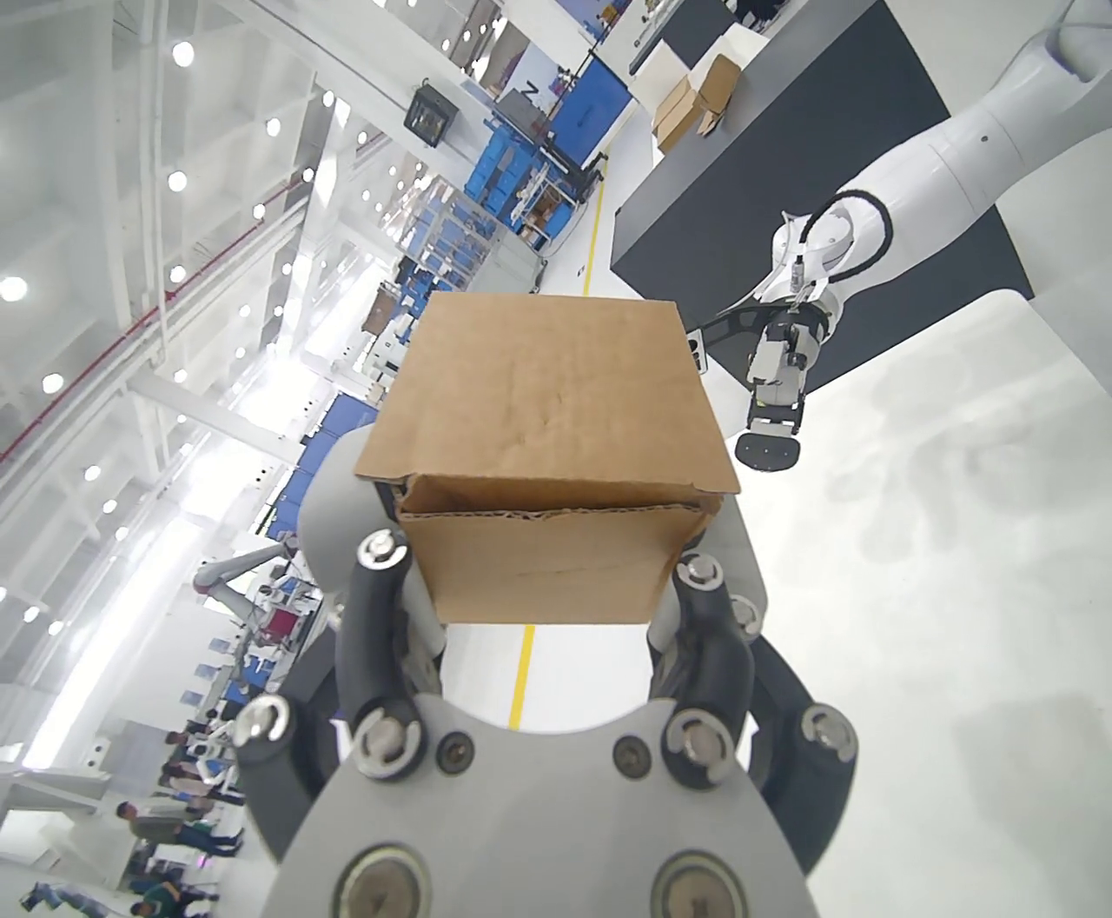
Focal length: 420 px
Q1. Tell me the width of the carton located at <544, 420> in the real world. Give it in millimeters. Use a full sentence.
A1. The carton located at <544, 420> has a width of 87 mm.

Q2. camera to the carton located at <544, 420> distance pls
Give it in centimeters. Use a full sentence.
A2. Measured from the camera, the carton located at <544, 420> is 10.3 cm away.

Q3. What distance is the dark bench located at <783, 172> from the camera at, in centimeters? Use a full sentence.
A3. The range from the camera to the dark bench located at <783, 172> is 88.7 cm.

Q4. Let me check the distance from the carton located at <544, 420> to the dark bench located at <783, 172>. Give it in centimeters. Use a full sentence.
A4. Taking depth into account, the carton located at <544, 420> and the dark bench located at <783, 172> are 114.8 cm apart.

